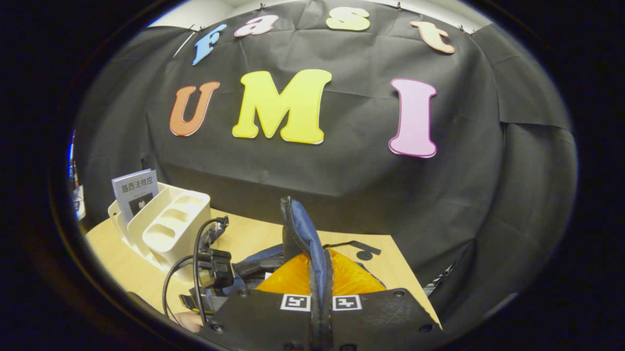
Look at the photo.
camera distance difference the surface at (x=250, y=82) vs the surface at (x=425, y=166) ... 9 cm
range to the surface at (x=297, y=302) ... 6 cm
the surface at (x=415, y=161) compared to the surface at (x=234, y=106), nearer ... the surface at (x=415, y=161)
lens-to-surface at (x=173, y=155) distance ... 66 cm
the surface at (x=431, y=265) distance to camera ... 53 cm
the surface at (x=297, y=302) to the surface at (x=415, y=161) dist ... 55 cm
